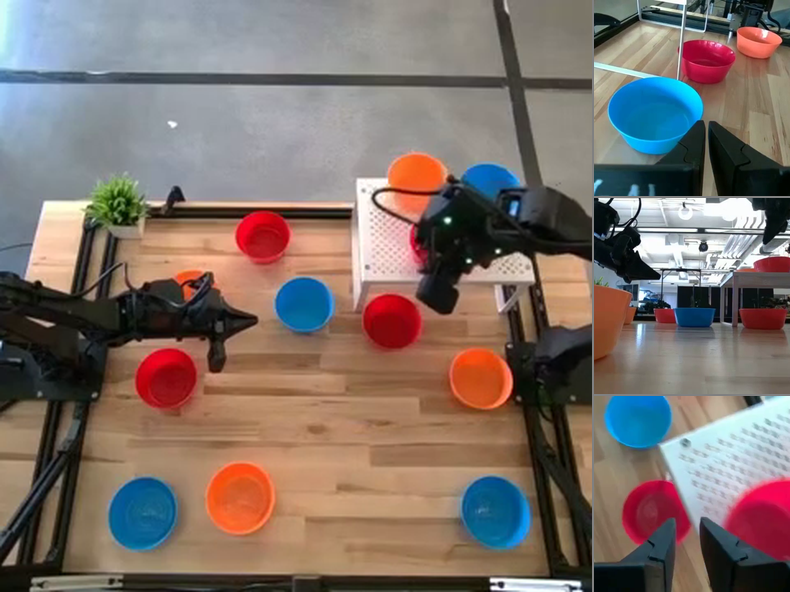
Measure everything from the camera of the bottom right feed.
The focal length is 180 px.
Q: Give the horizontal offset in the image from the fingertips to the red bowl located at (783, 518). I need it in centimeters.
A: Best guess: 10.5 cm right.
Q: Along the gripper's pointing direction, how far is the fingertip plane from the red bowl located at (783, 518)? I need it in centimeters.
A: Roughly 6.6 cm.
